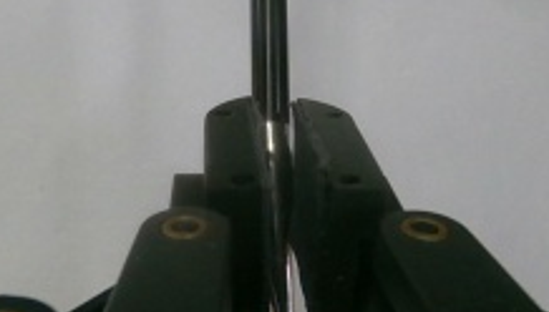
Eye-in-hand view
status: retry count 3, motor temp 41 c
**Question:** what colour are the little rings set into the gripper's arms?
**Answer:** they're a brassy gold colour.

**Question:** Under 0.2 meters from the camera, pixel x=316, y=300?
**Answer:** yes

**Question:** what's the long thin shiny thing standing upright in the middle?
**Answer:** it looks like a smooth metal rod.

**Question:** Report the depth value at the point @ x=270, y=49. Reply in plain English.
**Answer:** The camera is 0.109 meters from the point @ x=270, y=49.

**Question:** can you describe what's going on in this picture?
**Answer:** two dark gripper fingers come up from the bottom of the view, with a thin shiny upright rod between them. behind them there's just a plain, pale grey background.

**Question:** how far away is pixel x=540, y=255 from the camera in this shot
Reply in plain English.
**Answer:** Close to 0.182 meters.

**Question:** Estimate the distance from the camera to pixel x=205, y=51. Reply in plain English.
**Answer:** I'd say 0.196 meters.

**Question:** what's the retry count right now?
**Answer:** it's 3

